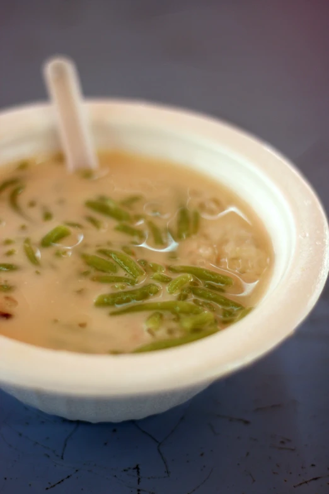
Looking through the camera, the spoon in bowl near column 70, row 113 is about 35 cm away.
